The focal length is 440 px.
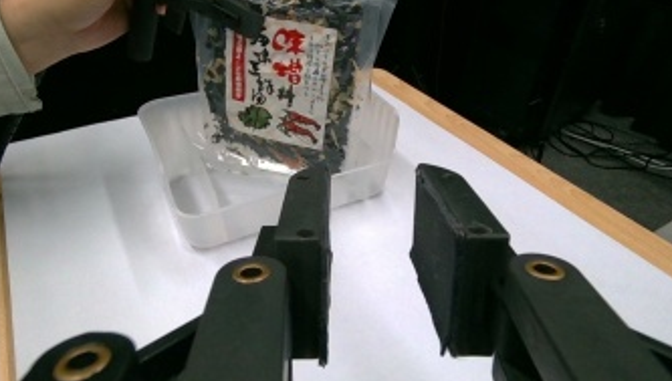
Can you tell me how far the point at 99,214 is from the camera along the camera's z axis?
430 mm

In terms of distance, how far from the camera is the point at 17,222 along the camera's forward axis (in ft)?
1.37

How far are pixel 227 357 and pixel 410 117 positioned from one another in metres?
0.57

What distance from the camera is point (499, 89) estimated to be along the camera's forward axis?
5.774ft

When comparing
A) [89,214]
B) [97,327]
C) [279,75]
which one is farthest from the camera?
[89,214]

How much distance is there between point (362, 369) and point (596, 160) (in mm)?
1791

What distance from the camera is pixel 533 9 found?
60.11 inches

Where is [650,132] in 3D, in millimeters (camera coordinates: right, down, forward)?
(1364, -254, 1876)

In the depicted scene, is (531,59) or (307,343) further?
(531,59)

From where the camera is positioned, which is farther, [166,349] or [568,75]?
[568,75]

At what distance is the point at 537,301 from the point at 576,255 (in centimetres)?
40.9

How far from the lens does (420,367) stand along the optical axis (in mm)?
325

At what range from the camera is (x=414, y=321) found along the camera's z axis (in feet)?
1.16

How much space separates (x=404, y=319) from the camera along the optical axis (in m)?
0.35

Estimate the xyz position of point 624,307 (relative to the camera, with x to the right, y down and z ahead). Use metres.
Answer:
(0.245, 0.099, 0.374)

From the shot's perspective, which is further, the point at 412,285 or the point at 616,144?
the point at 616,144

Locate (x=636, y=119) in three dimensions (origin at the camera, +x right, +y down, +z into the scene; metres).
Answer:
(1.323, -0.312, 1.902)

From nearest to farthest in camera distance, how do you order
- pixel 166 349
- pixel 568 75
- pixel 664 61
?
pixel 166 349
pixel 568 75
pixel 664 61

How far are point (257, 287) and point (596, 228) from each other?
1.624 feet

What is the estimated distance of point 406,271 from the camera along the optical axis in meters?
0.39

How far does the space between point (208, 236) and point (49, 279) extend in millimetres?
136

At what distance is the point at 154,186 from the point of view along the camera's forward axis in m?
0.47

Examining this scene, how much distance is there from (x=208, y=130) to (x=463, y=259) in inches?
16.11
